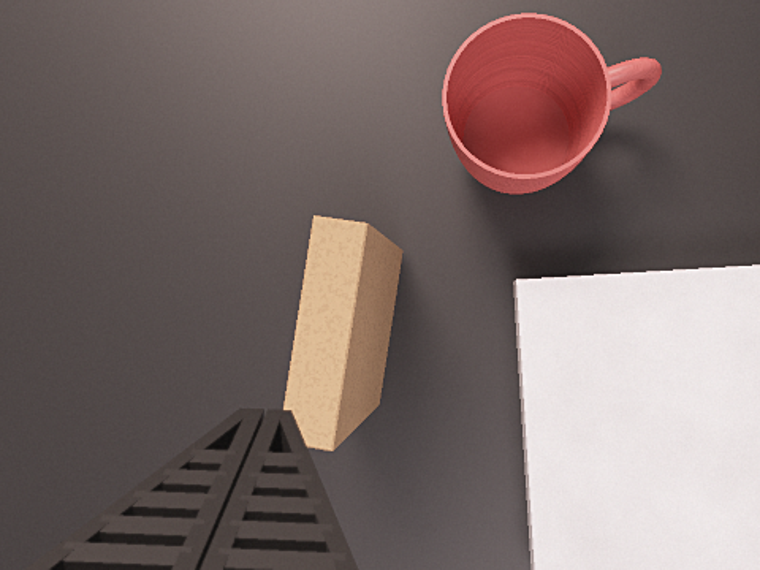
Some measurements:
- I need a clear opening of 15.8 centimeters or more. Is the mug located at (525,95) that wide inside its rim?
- no
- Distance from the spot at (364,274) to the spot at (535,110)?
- ~17.5 centimeters
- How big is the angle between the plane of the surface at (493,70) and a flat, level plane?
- ~83°
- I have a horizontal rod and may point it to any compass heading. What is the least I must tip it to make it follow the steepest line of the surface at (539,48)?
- ~87°
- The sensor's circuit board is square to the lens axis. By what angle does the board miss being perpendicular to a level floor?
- ~81°
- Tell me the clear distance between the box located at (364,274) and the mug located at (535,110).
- ~5.5 centimeters
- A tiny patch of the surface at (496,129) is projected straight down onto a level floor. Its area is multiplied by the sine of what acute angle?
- ~90°
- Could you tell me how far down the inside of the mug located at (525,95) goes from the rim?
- ~7.8 centimeters
